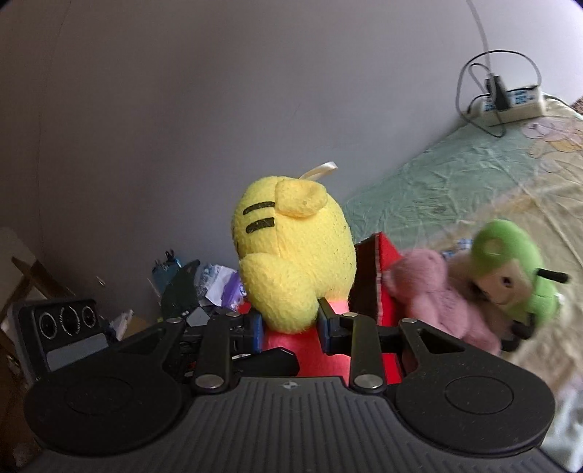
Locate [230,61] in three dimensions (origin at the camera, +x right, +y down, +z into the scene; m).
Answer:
(-0.152, -0.432, 0.561)

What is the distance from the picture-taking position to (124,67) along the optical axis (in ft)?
1.92

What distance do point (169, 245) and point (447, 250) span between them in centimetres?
101.7

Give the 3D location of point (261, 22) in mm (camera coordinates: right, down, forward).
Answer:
(-71, -497, 484)

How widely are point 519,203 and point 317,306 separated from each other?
1.295ft

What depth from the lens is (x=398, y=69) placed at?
19.88 inches

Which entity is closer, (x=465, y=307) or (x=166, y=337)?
(x=166, y=337)

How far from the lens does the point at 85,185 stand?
3.069 feet

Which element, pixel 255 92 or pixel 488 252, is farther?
pixel 255 92

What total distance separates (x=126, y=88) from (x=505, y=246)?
953 millimetres

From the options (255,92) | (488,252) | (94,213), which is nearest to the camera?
(488,252)

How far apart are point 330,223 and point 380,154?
58.9 centimetres

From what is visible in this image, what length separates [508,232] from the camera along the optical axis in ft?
0.64

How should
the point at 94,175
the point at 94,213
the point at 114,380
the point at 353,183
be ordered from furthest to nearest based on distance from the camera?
the point at 94,213 → the point at 94,175 → the point at 353,183 → the point at 114,380

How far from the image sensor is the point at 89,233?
1.16 metres

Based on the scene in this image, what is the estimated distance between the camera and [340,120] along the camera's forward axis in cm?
62.1

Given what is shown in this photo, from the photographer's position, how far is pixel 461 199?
1.380 ft

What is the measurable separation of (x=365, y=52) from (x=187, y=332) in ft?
2.11

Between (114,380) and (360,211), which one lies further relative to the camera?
(360,211)

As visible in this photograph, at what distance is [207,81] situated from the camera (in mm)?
603

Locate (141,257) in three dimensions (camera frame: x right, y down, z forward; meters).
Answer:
(-0.719, 0.103, 1.160)

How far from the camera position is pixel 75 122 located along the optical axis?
0.73 metres

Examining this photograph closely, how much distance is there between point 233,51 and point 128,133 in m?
0.46
